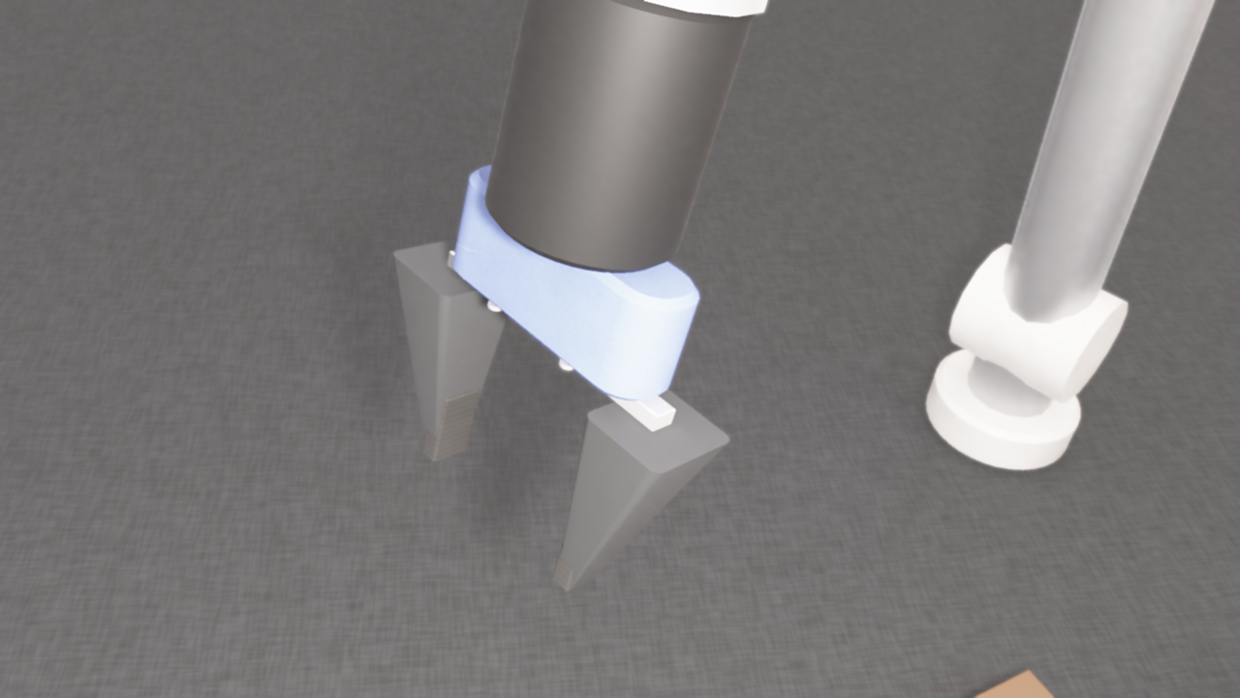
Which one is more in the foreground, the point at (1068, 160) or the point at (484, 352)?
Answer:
The point at (484, 352), it seems.
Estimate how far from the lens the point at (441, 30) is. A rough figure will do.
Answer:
Maybe 52 inches.
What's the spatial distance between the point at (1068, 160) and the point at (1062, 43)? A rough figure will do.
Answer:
Straight line: 36 inches.
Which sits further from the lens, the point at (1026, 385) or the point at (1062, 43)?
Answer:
The point at (1062, 43) is more distant.
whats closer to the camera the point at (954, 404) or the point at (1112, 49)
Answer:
The point at (1112, 49) is nearer.
